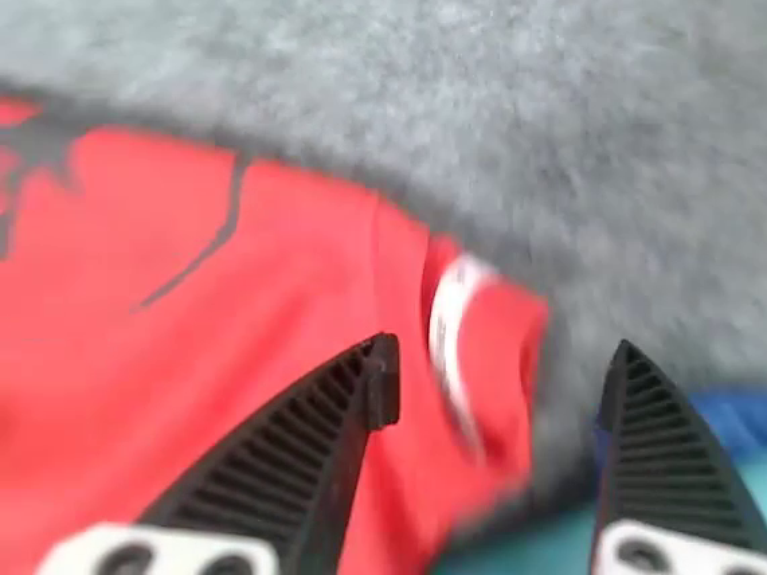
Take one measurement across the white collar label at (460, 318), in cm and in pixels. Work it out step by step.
Actual size ≈ 4.7 cm
Edges: (452, 408), (467, 254)
Apparent size = √((467 − 452)² + (408 − 254)²) = 155 px
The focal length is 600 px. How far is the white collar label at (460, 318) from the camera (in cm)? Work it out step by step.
Depth = focal length × actual size ÷ apparent size = 600 × 4.7 ÷ 155 = 18.2 cm
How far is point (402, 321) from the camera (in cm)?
17.5
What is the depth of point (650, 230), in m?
0.183
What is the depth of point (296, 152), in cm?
17.0
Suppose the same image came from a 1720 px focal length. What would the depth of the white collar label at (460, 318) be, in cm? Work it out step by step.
Depth = focal length × actual size ÷ apparent size = 1720 × 4.7 ÷ 155 = 52.2 cm
